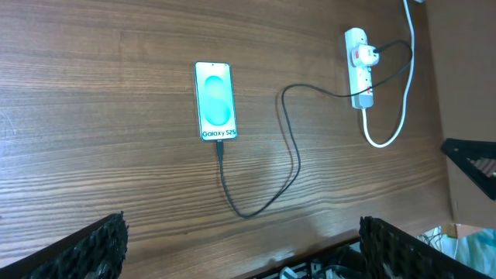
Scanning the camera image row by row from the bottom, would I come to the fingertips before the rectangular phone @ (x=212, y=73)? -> yes
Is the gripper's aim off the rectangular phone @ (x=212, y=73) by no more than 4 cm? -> no
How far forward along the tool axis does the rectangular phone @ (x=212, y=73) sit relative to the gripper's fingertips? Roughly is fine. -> 40 cm
